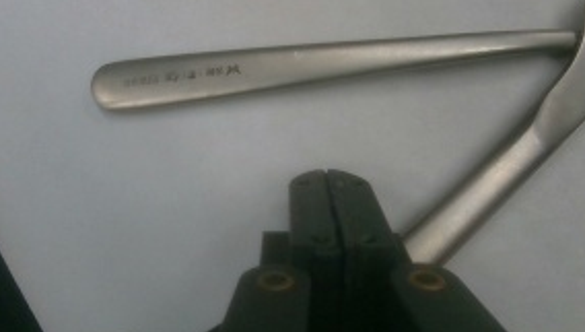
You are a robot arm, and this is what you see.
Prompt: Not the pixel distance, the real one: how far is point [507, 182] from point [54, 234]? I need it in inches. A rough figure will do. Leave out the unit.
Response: 4

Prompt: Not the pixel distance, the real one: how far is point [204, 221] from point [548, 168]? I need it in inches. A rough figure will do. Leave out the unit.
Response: 3

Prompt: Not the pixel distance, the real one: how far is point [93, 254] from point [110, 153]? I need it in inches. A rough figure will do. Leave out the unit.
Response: 1

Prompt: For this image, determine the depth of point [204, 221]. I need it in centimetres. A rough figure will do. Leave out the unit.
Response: 11

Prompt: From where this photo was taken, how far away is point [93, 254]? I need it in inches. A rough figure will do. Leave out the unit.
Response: 4

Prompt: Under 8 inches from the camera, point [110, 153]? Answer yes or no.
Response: Yes

